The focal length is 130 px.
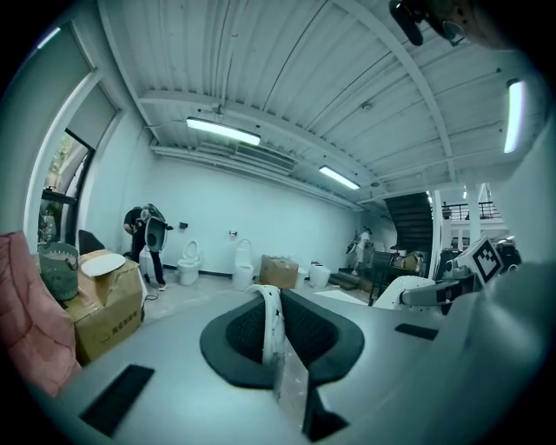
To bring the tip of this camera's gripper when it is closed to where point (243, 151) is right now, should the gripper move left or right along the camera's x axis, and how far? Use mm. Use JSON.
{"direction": "left", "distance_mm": 749}

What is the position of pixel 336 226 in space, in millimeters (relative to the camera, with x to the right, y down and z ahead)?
(2070, 171, 4550)

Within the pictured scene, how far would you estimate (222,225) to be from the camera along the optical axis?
3.056 metres

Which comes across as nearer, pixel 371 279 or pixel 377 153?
pixel 377 153

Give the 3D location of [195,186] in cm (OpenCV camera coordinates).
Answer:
(-203.9, -85.3, 280.6)

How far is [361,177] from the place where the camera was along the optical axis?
305.2 centimetres

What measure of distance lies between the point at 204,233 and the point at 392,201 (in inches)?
217.80

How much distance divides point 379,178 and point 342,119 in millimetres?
1815

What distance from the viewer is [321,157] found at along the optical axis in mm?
2667

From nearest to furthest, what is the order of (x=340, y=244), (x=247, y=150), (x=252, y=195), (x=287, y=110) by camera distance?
(x=287, y=110) < (x=247, y=150) < (x=252, y=195) < (x=340, y=244)

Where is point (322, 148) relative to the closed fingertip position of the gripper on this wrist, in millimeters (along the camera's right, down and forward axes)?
(759, -1362, 1991)

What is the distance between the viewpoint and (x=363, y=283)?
128.96 inches

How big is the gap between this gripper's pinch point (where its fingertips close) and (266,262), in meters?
3.130

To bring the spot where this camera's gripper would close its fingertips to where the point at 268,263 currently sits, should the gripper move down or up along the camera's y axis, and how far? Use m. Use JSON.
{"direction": "down", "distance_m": 0.912}

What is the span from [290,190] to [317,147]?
183.5 centimetres

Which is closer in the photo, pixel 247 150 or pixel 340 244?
pixel 247 150

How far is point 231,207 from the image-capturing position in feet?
10.365

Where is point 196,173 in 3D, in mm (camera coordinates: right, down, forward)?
(-2035, -1191, 2822)

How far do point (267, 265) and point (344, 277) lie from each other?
2.645 m

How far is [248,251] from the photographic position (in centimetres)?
289.6

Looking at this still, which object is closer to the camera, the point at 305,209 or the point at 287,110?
the point at 287,110

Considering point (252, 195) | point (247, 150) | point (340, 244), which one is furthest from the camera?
point (340, 244)

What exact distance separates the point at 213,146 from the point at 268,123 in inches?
61.23

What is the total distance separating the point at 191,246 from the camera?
8.032 ft

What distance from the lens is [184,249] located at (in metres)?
2.351

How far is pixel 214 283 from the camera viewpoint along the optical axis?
2475 mm

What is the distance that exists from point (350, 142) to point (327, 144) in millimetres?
421
